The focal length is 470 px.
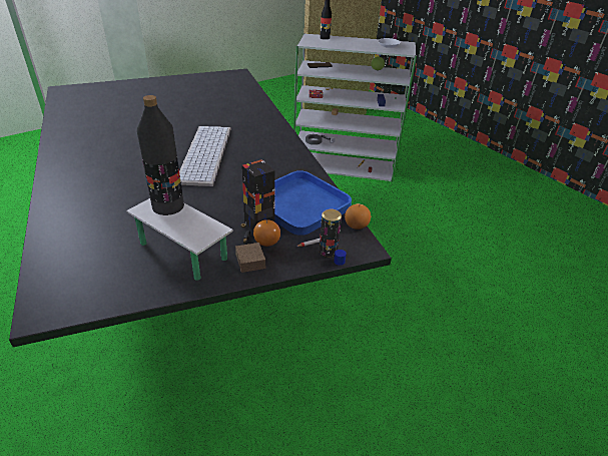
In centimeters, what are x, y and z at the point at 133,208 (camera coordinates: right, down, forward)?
(-47.2, -5.3, 128.1)

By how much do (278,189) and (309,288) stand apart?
83.1 cm

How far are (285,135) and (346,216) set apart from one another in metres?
0.642

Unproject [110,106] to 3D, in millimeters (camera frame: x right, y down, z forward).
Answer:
(-863, -540, 2079)

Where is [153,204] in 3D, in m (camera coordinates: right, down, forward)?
(-0.407, -0.062, 1.255)

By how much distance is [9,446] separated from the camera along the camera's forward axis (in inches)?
62.44

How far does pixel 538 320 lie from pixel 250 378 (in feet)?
4.453

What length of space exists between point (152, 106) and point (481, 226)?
2178mm

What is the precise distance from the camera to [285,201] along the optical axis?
153.1cm

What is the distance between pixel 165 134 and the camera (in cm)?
113.7

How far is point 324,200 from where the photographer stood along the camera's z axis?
1.545 metres

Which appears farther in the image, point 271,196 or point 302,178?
point 302,178

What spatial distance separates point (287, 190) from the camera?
1.585 m

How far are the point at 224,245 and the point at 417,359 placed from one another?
1.124m

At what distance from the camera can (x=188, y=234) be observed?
3.949 ft

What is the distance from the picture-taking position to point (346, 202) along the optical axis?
5.057ft

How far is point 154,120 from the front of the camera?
1120 millimetres

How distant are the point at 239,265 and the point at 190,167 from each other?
549 mm

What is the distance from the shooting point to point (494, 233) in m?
2.722
